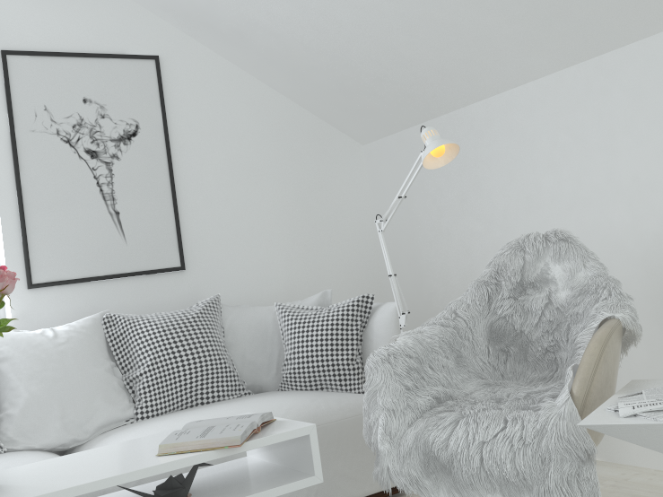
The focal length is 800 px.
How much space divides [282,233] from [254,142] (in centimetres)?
50

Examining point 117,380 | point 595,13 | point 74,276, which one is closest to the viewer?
point 595,13

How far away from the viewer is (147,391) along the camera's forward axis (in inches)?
125

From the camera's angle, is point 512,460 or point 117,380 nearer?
point 512,460

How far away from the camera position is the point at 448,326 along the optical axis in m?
2.64

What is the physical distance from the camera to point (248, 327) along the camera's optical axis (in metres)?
3.55

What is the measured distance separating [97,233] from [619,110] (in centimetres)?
235

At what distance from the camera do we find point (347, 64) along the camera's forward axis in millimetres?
3781

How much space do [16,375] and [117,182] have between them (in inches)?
43.4

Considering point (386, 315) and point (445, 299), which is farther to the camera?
point (445, 299)

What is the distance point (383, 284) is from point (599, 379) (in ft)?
8.15

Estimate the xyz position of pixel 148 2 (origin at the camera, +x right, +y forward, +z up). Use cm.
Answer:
(-89, 389, 120)

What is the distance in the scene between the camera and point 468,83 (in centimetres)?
357

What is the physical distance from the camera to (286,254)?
4.23 m

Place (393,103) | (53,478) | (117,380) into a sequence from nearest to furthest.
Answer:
(53,478) < (117,380) < (393,103)

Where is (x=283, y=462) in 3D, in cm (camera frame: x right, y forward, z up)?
(-14, 237, -63)

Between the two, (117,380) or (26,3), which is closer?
(117,380)

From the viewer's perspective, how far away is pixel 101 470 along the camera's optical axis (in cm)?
203

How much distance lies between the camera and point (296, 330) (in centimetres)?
337

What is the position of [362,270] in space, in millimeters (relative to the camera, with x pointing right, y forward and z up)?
(172, 4456, -122)

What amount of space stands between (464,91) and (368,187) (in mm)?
1043

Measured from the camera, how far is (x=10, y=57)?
3611 mm

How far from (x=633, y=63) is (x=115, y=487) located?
2369 mm
